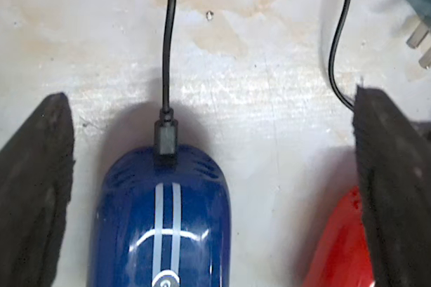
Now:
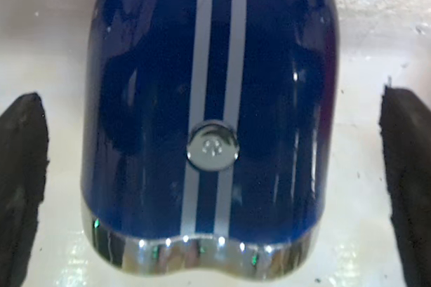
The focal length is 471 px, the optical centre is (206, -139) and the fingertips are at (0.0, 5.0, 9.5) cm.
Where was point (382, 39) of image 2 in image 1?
[258, 197]
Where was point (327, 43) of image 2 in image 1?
[224, 213]
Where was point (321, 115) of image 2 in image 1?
[223, 256]
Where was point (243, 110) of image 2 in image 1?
[181, 261]
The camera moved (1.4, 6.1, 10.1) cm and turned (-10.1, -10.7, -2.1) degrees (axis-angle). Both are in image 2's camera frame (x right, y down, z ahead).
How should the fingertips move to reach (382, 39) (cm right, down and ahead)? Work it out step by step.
Match in image 1: (258, 197)
Lens distortion: small, but non-square pixels can throw off triangulation
Depth ≈ 12.6 cm
Right of the camera ≈ 4.7 cm
Down from the camera ≈ 4.5 cm
From the fingertips = (right, down, depth) − fingertips = (4.7, 4.5, 12.6) − (0.0, 5.0, 9.5) = (4.7, -0.5, 3.1) cm
Would closing now pinch that exact spot? no
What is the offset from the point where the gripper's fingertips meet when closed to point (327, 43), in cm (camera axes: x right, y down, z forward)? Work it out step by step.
Match in image 1: (224, 213)
Lens distortion: small, but non-square pixels can throw off triangulation
Depth ≈ 10.0 cm
Right of the camera ≈ 2.6 cm
Down from the camera ≈ 3.6 cm
From the fingertips = (right, down, depth) − fingertips = (2.6, 3.6, 10.0) − (0.0, 5.0, 9.5) = (2.6, -1.4, 0.5) cm
Would closing now pinch that exact spot? maybe
